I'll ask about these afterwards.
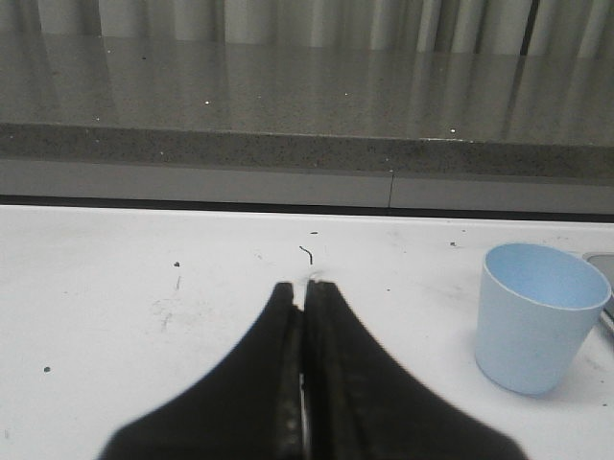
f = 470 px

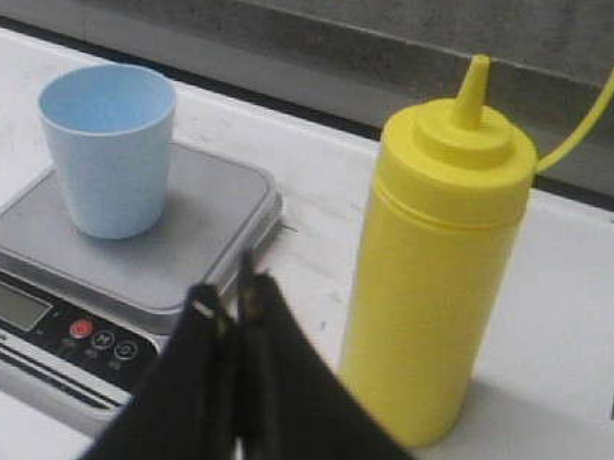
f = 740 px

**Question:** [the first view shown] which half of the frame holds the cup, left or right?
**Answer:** right

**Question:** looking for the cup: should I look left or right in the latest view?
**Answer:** left

